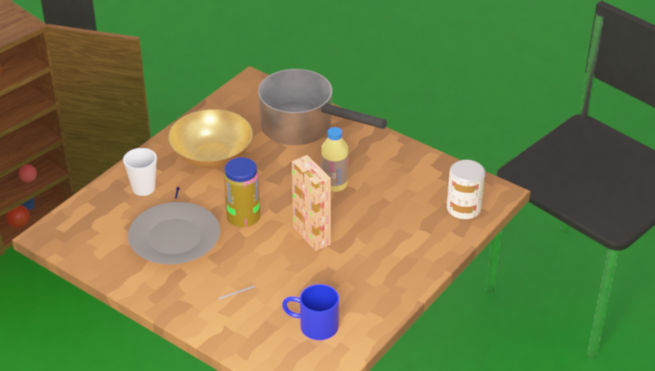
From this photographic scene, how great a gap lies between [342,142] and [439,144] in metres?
1.722

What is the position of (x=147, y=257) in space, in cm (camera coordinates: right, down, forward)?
(-37.0, 14.8, 257.7)

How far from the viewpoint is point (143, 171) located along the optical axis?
2690 mm

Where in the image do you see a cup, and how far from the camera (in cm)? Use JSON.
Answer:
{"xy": [141, 170], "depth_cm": 268.7}

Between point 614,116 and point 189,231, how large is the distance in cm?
229.7

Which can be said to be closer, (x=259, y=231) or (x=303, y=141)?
(x=259, y=231)

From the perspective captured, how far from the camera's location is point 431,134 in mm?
4421

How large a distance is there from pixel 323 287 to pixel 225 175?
0.340m

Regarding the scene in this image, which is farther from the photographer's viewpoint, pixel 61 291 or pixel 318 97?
pixel 61 291

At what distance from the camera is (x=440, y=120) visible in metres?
4.482

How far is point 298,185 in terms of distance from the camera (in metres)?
2.565

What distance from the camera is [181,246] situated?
2.618 m

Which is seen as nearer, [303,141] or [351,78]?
[303,141]

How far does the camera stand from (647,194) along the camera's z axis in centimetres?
347.5

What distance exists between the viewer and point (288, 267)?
8.449 feet

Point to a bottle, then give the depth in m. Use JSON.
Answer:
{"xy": [335, 159], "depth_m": 2.698}

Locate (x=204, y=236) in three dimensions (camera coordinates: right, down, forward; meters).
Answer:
(-0.259, 0.106, 2.636)

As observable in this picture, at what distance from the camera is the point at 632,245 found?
13.086 ft

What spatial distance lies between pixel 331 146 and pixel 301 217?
0.181 m
